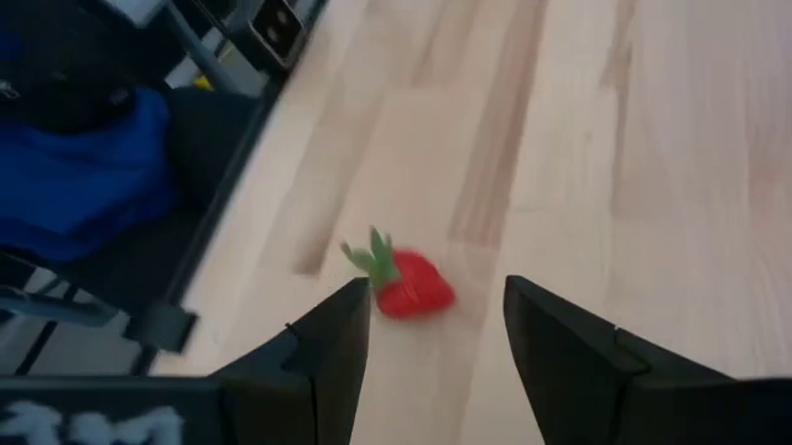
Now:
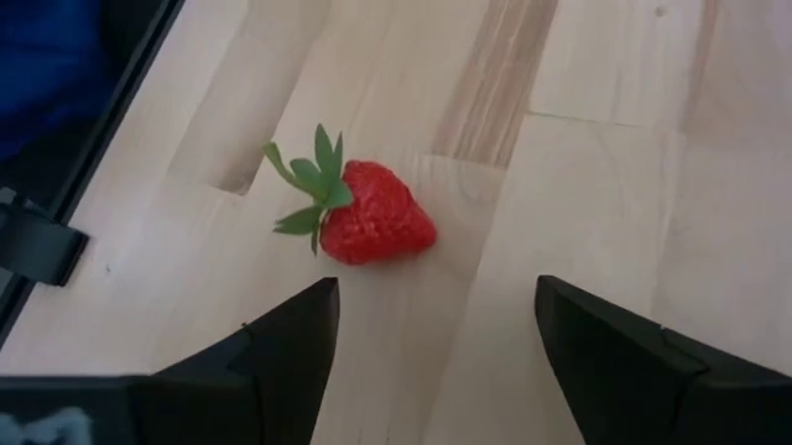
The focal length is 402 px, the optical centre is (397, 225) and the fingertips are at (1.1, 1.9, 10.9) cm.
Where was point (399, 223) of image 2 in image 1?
[429, 290]
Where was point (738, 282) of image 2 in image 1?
[660, 316]
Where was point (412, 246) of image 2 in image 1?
[439, 306]
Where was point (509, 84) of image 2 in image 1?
[495, 189]
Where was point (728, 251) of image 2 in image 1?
[651, 294]
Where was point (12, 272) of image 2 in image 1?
[140, 344]
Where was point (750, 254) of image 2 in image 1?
[666, 296]
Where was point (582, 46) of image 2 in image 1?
[541, 161]
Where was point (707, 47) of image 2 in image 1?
[621, 158]
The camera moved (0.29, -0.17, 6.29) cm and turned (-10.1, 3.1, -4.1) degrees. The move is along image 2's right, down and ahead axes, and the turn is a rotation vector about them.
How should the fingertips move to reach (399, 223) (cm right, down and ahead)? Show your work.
Same point in image 1: (429, 290)
Lens distortion: small
With the camera's turn undone = (429, 290) rotated by (10.1, -3.1, 4.1) degrees = (405, 220)
Parallax in x = 405 - 399 = 6 px, too small to triangulate
Depth ≈ 11.8 cm
Right of the camera = (x - centre x) × depth / focal length = (399 - 397) × 11.8 / 402 = 0.1 cm
Down from the camera = (y - centre y) × depth / focal length = (223 - 225) × 11.8 / 402 = -0.1 cm
From the fingertips = (right, down, depth) - fingertips = (0.1, -0.1, 11.8) - (1.1, 1.9, 10.9) = (-1.0, -2.0, 0.9) cm
Between the fingers? maybe
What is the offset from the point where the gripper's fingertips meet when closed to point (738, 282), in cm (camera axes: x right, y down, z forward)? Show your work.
Same point in image 1: (660, 316)
Lens distortion: small
With the camera's turn undone = (660, 316) rotated by (10.1, -3.1, 4.1) degrees = (619, 259)
Parallax in x = 619 - 738 = -119 px
Pixels from centre = 619 - 397 = 222 px
Depth = (focal length × move right - pixels from centre × move ahead) / parallax = (402 × 0.29 - 222 × 6.29) / (-119) = (116.58 - 1396.38) / (-119) = -1279.8 / (-119) = 10.8 cm
Right of the camera ≈ 9.3 cm
Down from the camera ≈ 1.6 cm
From the fingertips = (right, down, depth) - fingertips = (9.3, 1.6, 10.8) - (1.1, 1.9, 10.9) = (8.2, -0.3, -0.1) cm
Between the fingers? no
